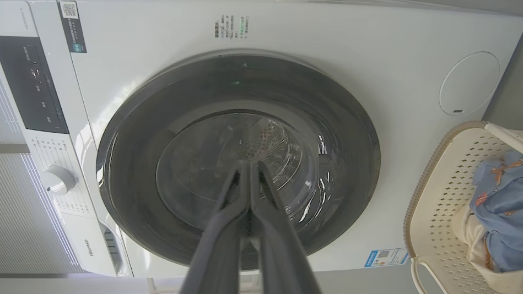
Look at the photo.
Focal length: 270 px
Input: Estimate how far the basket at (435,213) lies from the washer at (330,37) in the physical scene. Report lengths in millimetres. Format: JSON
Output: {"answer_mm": 375}
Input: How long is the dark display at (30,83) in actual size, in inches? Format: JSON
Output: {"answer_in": 5.7}
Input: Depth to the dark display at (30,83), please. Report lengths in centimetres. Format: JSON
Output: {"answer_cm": 38.5}
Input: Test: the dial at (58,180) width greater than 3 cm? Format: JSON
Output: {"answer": true}
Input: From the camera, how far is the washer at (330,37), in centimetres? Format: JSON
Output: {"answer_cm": 37.5}
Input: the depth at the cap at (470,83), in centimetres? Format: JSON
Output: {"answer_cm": 42.6}
